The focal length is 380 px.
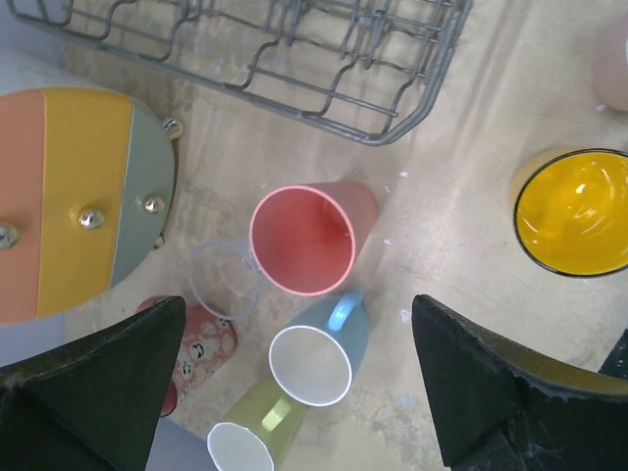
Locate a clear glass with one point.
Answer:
(220, 279)

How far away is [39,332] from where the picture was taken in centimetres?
61.3

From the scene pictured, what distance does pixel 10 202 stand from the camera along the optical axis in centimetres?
29.4

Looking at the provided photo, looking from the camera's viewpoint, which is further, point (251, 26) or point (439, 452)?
point (439, 452)

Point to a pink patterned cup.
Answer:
(196, 344)

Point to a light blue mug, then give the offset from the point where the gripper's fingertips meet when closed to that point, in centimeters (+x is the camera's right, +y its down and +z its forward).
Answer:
(320, 352), offset (1.0, 10.4, 28.4)

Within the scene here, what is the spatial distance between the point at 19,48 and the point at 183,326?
48.6 centimetres

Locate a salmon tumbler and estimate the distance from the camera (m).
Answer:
(303,239), 0.363 m

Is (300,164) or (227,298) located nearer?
(300,164)

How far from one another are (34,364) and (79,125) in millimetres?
302

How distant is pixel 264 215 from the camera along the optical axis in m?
0.30

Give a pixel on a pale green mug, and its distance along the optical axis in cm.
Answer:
[250,436], 38.8 cm

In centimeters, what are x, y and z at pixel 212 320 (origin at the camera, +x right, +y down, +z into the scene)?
(-13.5, 10.4, 48.5)

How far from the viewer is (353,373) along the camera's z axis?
13.29 inches

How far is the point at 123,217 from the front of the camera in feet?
1.32

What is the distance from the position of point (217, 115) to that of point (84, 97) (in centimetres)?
14.5

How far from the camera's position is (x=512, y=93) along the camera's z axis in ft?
1.06

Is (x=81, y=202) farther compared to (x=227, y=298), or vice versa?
(x=227, y=298)

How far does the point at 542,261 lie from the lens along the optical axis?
27.3cm

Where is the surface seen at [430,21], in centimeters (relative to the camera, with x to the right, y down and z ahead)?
(9.6, -18.8, 32.6)

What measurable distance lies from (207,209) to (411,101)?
0.27 meters

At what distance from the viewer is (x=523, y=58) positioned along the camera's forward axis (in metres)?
0.31
